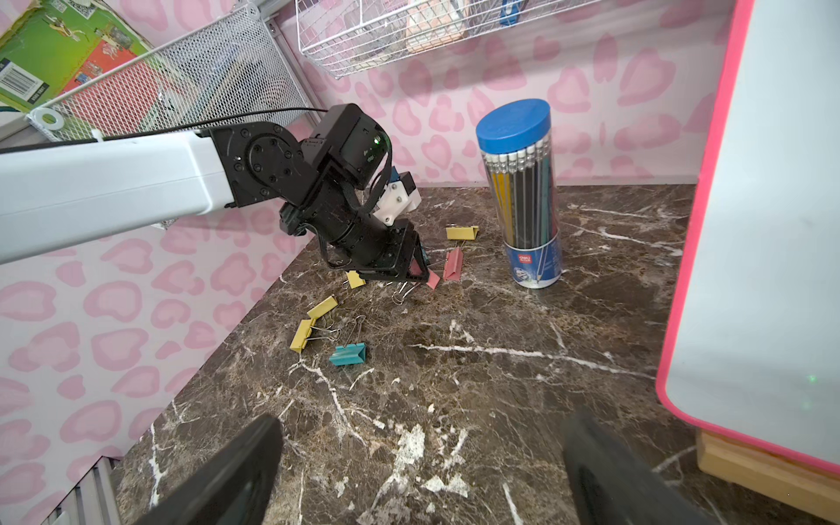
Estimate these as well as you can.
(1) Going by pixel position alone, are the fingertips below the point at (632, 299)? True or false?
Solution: True.
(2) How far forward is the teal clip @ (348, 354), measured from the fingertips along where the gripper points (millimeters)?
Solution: Approximately 259mm.
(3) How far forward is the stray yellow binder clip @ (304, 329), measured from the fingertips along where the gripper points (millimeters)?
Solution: Approximately 328mm.
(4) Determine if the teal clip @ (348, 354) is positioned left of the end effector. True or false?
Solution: True
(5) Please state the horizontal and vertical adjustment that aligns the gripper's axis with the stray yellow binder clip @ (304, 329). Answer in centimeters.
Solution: Move 19.0cm to the left and 22.2cm down.
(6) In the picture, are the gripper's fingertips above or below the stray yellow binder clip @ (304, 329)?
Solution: The gripper's fingertips appear below the stray yellow binder clip @ (304, 329) in the picture.
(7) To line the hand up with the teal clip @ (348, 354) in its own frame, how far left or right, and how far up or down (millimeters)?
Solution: Move the gripper 101mm to the left and 209mm down.
